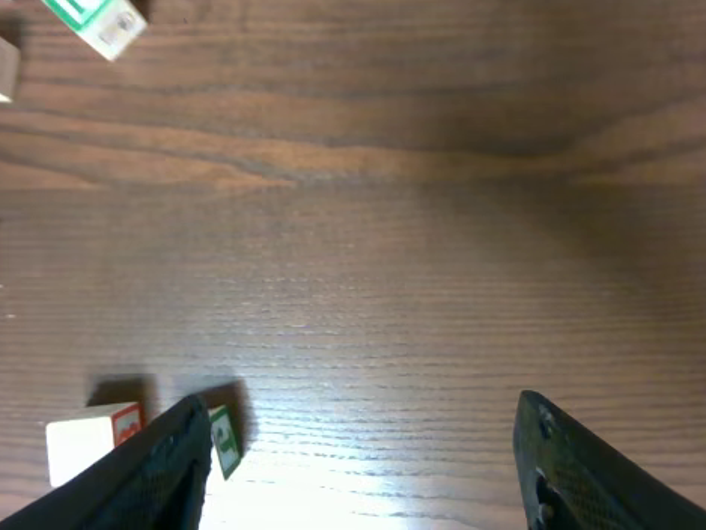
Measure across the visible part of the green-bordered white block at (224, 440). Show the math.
Physical size ≈ 3.0 cm
Opposite edges: (216, 408), (233, 470)
Apparent size = √((233 - 216)² + (470 - 408)²) = 64 px
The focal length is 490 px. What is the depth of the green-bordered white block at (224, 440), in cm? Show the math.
Distance = focal length × physical size / apparent size = 490 × 3.0 / 64 = 23.0 cm
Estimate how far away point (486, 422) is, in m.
0.243
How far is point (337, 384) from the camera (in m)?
0.247
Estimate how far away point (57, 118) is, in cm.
26.2
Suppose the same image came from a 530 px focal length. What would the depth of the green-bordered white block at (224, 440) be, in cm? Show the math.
Distance = focal length × physical size / apparent size = 530 × 3.0 / 64 = 24.8 cm
